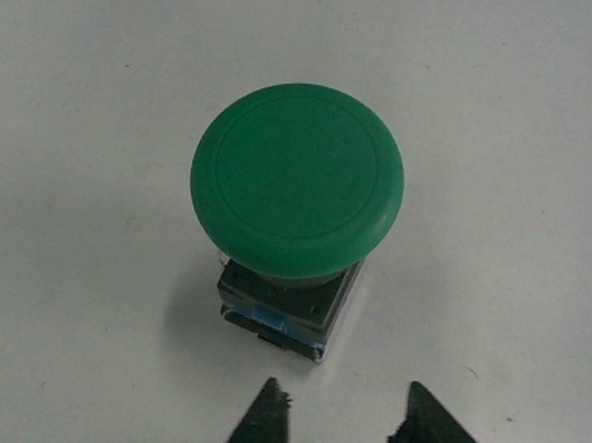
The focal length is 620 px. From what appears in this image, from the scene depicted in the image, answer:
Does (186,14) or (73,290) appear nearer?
(73,290)

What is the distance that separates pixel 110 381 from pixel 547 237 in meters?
0.13

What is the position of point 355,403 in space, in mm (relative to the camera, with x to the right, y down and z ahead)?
(16, 49, 164)

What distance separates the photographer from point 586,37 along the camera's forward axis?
21.5cm

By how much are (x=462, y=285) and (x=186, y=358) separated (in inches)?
3.18

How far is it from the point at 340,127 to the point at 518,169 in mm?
99

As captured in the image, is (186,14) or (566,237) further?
(186,14)

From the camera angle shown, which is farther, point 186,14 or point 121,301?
point 186,14

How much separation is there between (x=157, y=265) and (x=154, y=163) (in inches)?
1.36

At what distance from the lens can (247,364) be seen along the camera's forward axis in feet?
0.55

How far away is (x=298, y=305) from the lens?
139mm

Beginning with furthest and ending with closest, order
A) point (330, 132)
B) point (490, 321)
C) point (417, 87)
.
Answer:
1. point (417, 87)
2. point (490, 321)
3. point (330, 132)

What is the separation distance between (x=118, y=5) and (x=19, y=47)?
0.122ft

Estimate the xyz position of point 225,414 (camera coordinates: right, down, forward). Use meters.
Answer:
(-0.019, 0.052, 0.163)

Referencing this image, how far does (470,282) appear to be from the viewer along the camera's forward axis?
0.585 ft

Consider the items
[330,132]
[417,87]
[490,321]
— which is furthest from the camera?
[417,87]

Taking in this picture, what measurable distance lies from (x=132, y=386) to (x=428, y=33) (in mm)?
150

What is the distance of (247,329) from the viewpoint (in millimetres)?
171

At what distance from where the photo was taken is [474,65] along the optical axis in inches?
8.27

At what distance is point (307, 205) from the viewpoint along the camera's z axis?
0.11 metres

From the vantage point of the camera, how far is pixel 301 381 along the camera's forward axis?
0.17 metres

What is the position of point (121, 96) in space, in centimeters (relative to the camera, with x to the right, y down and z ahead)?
(-5.7, -4.1, 20.5)

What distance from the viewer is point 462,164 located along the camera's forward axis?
0.19 metres
